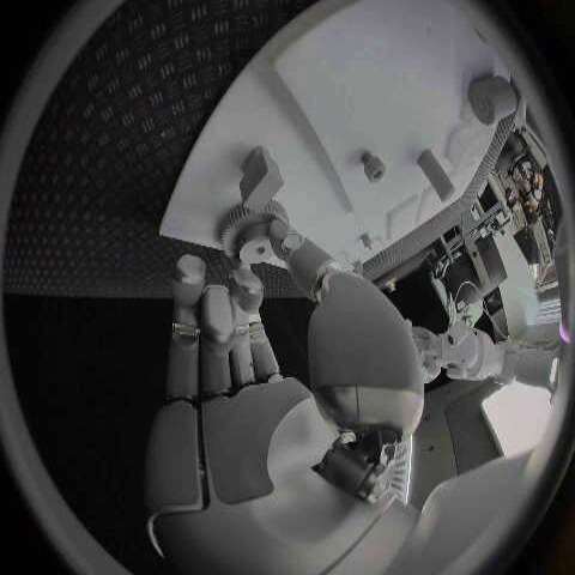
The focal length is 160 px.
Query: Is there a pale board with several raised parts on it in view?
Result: Yes, there is
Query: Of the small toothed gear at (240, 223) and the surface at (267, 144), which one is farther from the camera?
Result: small toothed gear at (240, 223)
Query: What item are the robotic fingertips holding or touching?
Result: A grey toothed gear
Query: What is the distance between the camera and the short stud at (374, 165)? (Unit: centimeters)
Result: 8.0
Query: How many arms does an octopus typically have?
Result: Eight arms
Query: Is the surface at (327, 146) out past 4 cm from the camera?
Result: Yes.
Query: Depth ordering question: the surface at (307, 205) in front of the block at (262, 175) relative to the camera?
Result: No.
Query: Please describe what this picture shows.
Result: A grey robotic hand reaches its fingers towards a toothed gear beside a pale board bearing several raised parts, with a dark patterned surface behind it and a cluttered workspace to the right.
